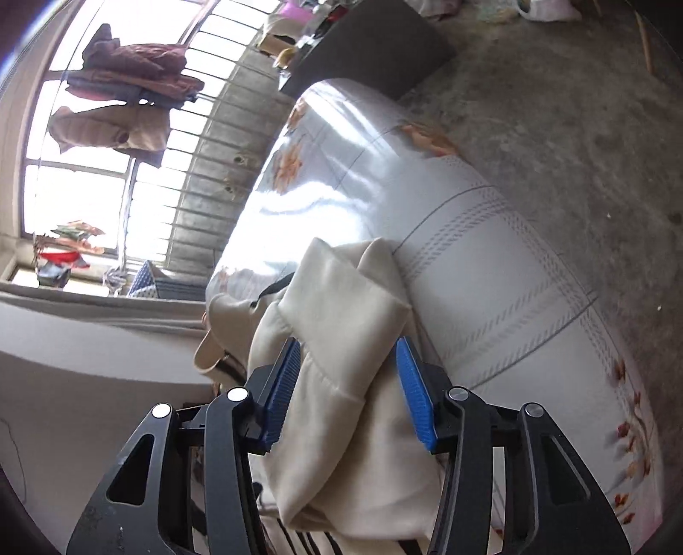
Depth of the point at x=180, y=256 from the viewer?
Its depth is about 78.4 in.
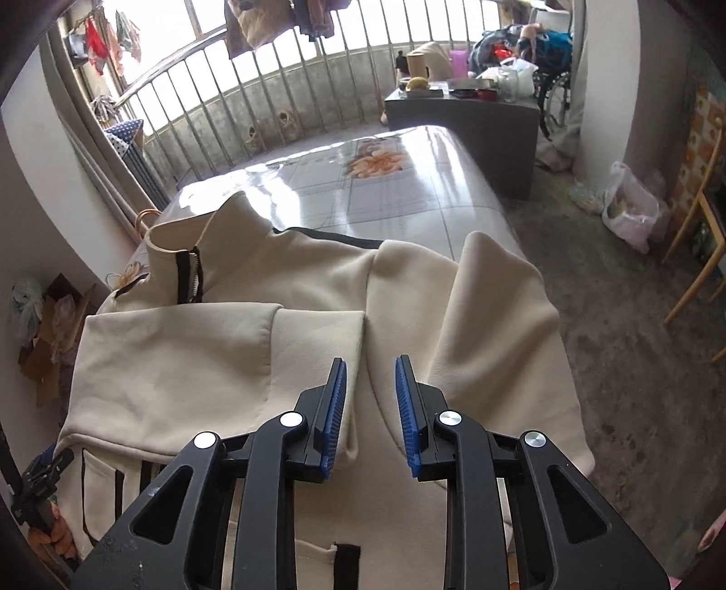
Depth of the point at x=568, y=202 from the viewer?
Its depth is about 36.4 in.
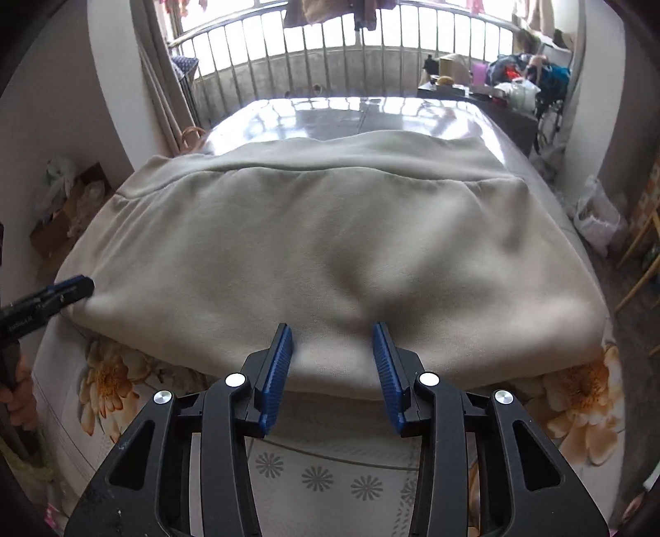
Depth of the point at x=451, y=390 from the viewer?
Its depth is about 2.6 in.
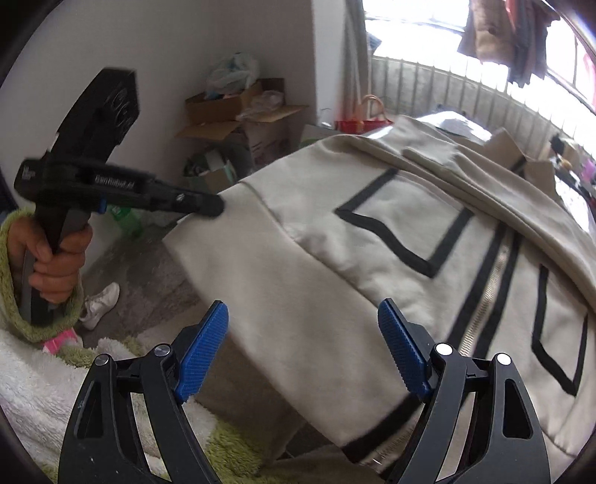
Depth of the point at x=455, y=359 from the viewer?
Its depth is about 2.5 in.
